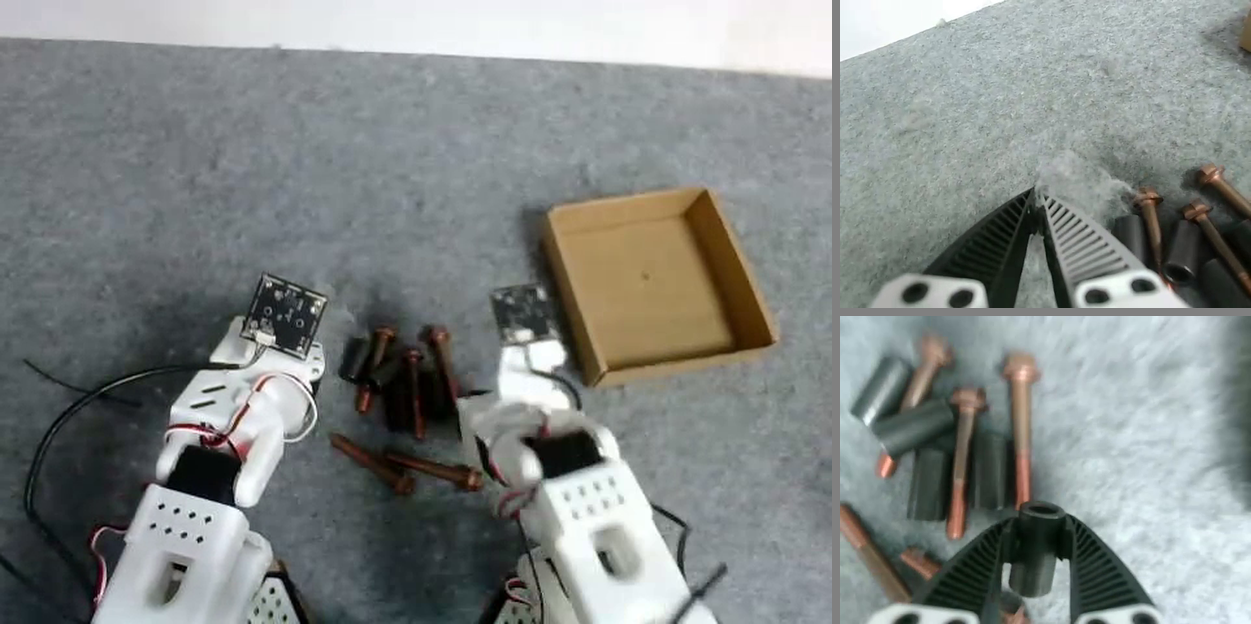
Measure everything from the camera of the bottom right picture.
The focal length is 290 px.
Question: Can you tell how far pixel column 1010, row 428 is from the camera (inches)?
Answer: 5.8 inches, roughly.

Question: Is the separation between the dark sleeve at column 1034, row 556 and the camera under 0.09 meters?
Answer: no

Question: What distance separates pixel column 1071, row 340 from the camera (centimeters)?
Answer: It's roughly 14.6 centimeters from the lens.

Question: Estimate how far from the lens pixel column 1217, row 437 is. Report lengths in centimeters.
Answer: The camera is 13.8 centimeters from pixel column 1217, row 437.

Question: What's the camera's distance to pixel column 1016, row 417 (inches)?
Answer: About 5.4 inches from the camera.

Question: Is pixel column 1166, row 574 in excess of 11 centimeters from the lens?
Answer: yes

